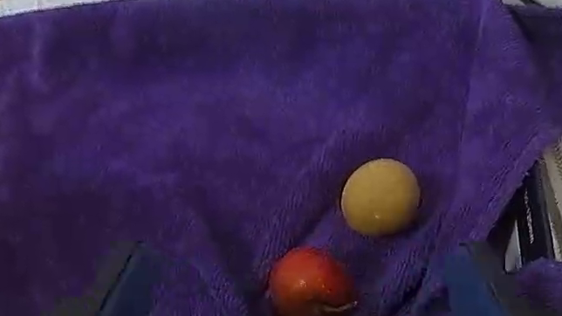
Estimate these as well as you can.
**Question:** When the small yellow fruit at (x=380, y=198) is moved to the small red fruit at (x=313, y=297), is the motion up or down in the image?
**Answer:** down

**Question:** Is the width of the small yellow fruit at (x=380, y=198) greater than 6 cm? Return a boolean.
**Answer:** false

**Question:** Left or right: in which direction does the small yellow fruit at (x=380, y=198) need to move to be horizontally centred, with the camera kept still?
**Answer:** left

